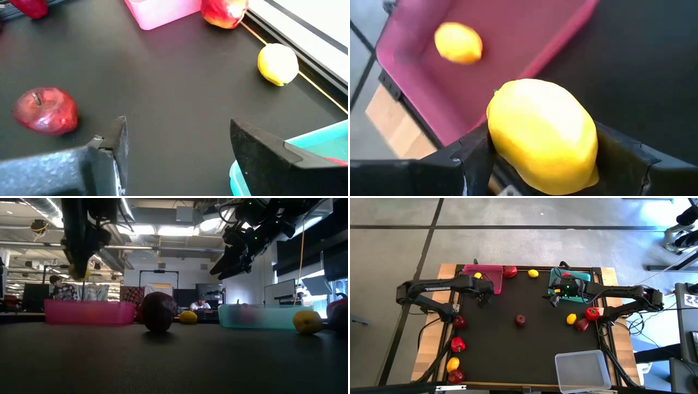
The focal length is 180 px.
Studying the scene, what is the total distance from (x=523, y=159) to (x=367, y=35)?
2.154 metres

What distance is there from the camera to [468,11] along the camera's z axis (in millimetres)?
253

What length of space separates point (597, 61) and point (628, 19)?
54 mm

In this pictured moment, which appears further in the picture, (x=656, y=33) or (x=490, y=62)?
(x=490, y=62)

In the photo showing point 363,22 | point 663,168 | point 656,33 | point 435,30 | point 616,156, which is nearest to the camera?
point 663,168

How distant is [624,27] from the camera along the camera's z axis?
0.191m

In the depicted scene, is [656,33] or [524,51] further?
[524,51]

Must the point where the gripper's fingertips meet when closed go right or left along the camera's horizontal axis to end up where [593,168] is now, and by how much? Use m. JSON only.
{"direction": "right", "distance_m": 0.023}

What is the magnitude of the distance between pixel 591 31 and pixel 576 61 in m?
0.037

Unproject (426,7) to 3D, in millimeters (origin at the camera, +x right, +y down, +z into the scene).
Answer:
(-137, -127, 242)

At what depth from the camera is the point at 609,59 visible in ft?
0.657

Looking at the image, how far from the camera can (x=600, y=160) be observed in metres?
0.088

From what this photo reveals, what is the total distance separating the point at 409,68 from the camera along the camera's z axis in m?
0.270

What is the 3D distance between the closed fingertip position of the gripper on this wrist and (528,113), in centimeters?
3.1

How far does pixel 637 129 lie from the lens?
19.9 centimetres

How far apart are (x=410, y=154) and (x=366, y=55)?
1874 millimetres

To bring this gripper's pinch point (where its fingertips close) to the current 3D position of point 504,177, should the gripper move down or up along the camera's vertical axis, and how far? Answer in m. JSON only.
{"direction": "down", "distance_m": 0.096}

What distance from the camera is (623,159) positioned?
0.232 feet

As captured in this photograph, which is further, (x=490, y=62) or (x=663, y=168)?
(x=490, y=62)

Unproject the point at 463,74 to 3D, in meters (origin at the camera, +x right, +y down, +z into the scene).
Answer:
(-0.094, -0.038, 0.269)

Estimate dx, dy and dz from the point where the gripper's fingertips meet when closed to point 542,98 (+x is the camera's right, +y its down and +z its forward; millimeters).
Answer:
(-2, -19, -24)

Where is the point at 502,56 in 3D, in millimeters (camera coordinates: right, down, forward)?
(-31, -60, 243)

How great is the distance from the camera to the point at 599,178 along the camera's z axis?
9.0 centimetres

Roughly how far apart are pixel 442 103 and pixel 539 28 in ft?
0.594

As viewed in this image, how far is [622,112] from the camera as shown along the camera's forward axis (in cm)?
20.3

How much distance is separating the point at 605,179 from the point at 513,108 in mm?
56

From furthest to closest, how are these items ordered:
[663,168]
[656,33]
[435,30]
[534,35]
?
[435,30] > [534,35] > [656,33] > [663,168]
